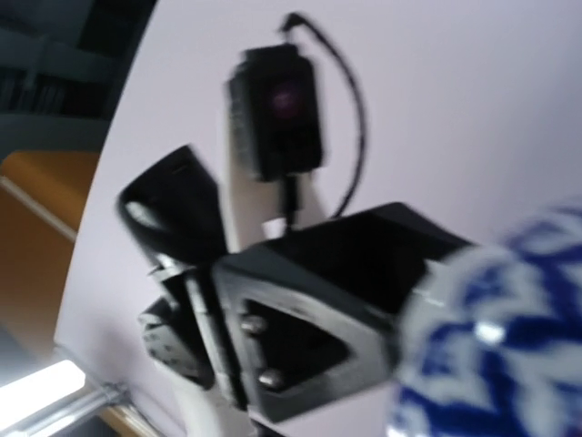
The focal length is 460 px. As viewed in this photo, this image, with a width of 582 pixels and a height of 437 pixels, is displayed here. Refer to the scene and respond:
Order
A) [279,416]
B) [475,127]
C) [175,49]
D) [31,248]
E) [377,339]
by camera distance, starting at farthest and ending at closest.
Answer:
[31,248]
[175,49]
[475,127]
[279,416]
[377,339]

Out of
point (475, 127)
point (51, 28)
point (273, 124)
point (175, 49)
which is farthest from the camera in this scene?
point (51, 28)

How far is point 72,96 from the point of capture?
1.818 metres

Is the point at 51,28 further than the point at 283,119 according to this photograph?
Yes

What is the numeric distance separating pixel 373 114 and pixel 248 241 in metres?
0.434

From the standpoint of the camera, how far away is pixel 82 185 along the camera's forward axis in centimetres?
135.8

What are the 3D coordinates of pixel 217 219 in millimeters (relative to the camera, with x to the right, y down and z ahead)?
(-39, 1, 260)

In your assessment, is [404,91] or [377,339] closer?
[377,339]

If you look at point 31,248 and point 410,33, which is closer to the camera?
point 410,33

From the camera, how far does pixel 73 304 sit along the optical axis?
846 mm

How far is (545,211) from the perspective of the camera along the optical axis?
53.8 cm

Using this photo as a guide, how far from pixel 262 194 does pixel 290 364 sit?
8.1 cm

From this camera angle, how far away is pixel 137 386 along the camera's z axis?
812mm

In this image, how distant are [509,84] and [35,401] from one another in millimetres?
860

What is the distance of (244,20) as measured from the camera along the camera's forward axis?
0.638 m

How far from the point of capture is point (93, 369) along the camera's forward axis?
0.851 m

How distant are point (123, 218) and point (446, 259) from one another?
0.189m

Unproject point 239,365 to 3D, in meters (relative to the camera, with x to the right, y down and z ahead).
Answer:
(-0.020, 0.061, 0.188)

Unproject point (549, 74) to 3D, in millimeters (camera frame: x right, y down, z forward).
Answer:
(329, -181, 519)

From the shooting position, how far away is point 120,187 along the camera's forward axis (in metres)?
0.751

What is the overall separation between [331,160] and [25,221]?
106.5cm

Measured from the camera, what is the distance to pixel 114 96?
2018mm

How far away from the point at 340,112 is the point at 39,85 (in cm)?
152.9
